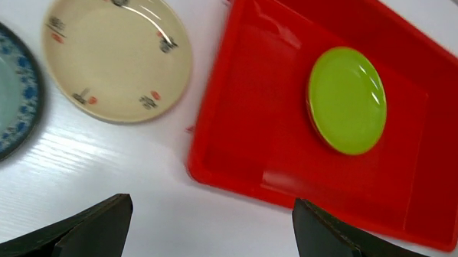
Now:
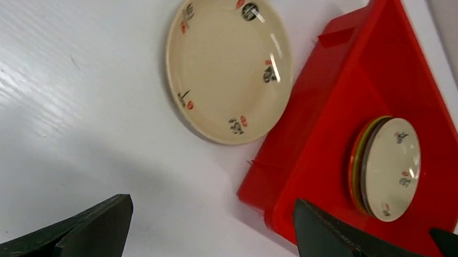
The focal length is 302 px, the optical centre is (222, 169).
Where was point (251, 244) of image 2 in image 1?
[214, 205]
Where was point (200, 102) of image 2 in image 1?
[102, 94]
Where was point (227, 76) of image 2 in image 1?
[121, 63]
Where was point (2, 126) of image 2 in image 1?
out of view
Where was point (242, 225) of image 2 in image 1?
[195, 190]
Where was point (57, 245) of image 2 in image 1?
on the gripper
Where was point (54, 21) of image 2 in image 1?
out of view
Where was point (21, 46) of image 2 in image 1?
out of view
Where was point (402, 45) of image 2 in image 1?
out of view
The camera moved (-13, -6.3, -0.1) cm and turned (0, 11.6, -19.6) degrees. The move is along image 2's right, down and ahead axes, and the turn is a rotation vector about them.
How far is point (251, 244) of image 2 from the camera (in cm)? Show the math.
Same point in image 1: (214, 205)
Lens distortion: small
With the camera's turn undone = (214, 205) rotated by (0, -11.6, 19.6) degrees = (141, 191)
Parallax in x = 141 - 251 = -110 px
Pixels from centre = 141 - 222 = -81 px
Depth = (focal length * move right - pixels from centre * move ahead) / parallax = (302 * (-13) - (-81) * (-0.1)) / (-110) = (-3926 - 8.1) / (-110) = -3934.1 / (-110) = 35.8 cm
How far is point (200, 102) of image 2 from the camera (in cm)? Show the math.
Same point in image 1: (102, 94)
Lens distortion: small
With the camera's turn undone = (102, 94) rotated by (0, -11.6, 19.6) degrees = (62, 36)
Parallax in x = 62 - 200 = -138 px
Pixels from centre = 62 - 222 = -160 px
Depth = (focal length * move right - pixels from centre * move ahead) / parallax = (302 * (-13) - (-160) * (-0.1)) / (-138) = (-3926 - 16) / (-138) = -3942 / (-138) = 28.6 cm
